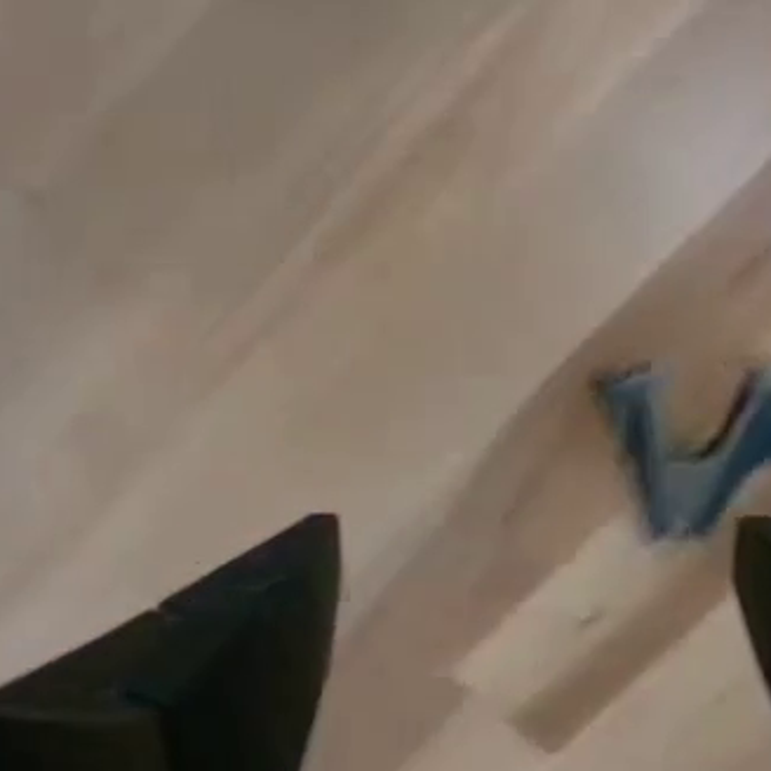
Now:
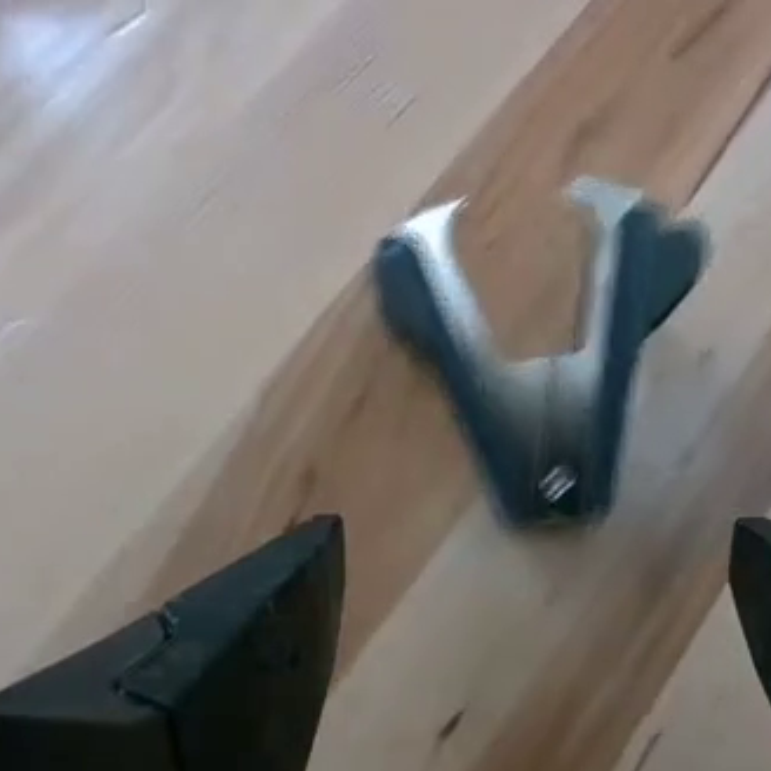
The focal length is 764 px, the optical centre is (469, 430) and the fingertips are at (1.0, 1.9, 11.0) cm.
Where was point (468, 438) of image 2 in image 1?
[641, 492]
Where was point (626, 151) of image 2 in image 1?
[767, 291]
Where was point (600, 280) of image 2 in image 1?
[736, 430]
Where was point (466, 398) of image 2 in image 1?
[647, 476]
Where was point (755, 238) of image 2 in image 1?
out of view
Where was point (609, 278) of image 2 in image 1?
[739, 433]
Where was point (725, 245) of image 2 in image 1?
out of view
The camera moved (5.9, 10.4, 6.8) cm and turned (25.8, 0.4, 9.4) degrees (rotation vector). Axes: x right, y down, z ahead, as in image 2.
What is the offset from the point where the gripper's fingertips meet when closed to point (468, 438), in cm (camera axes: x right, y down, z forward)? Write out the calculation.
In image 1: (641, 492)
Lens distortion: small
Without the rotation = (641, 492) rotated by (-25.8, -0.4, -9.4) degrees = (700, 841)
Parallax in y = 841 - 438 = 403 px
Pixels from centre = 841 - 430 = 411 px
Depth = (focal length * move down - pixels from centre * move ahead) / parallax = (764 * 10.4 - 411 * 6.8) / 403 = (7945.6 - 2794.8) / 403 = 5150.8 / 403 = 12.8 cm
Right of the camera = (x - centre x) * depth / focal length = (468 - 469) * 12.8 / 764 = 0.0 cm
Down from the camera = (y - centre y) * depth / focal length = (438 - 430) * 12.8 / 764 = 0.1 cm
Offset = (right, down, depth) - fingertips = (0.0, 0.1, 12.8) - (1.0, 1.9, 11.0) = (-1.0, -1.8, 1.8) cm
Between the fingers? no
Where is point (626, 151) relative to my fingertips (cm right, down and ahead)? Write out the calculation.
In image 1: (767, 291)
Lens distortion: small
Without the rotation = (767, 291) rotated by (-25.8, -0.4, -9.4) degrees = (765, 592)
Parallax in y = 592 - 151 = 441 px
Pixels from centre = 592 - 430 = 162 px
Depth = (focal length * move down - pixels from centre * move ahead) / parallax = (764 * 10.4 - 162 * 6.8) / 441 = (7945.6 - 1101.6) / 441 = 6844 / 441 = 15.5 cm
Right of the camera = (x - centre x) * depth / focal length = (626 - 469) * 15.5 / 764 = 3.2 cm
Down from the camera = (y - centre y) * depth / focal length = (151 - 430) * 15.5 / 764 = -5.7 cm
Offset = (right, down, depth) - fingertips = (3.2, -5.7, 15.5) - (1.0, 1.9, 11.0) = (2.2, -7.6, 4.5) cm
Between the fingers? no
